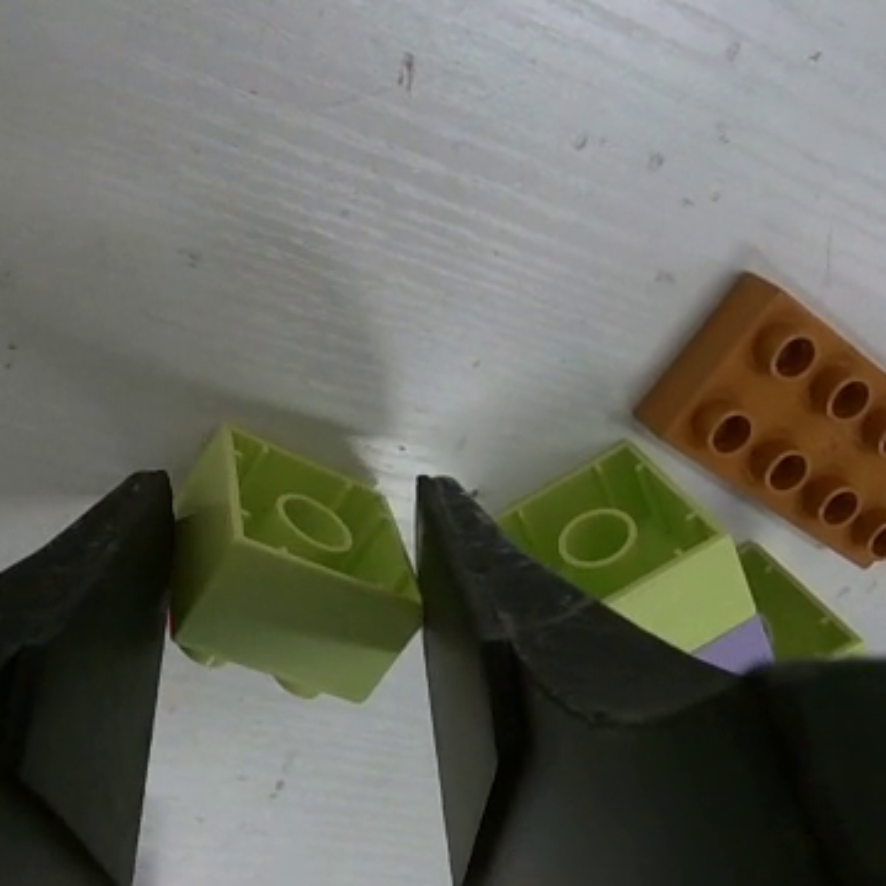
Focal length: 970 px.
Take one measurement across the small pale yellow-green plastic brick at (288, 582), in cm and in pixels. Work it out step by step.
True span ~ 3.3 cm
Edges: (251, 668), (336, 474)
Apparent span = sqrt((336 - 251)**2 + (668 - 474)**2) = 212 px
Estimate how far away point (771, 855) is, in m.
0.034
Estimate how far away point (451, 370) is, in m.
0.158
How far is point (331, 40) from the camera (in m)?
0.132
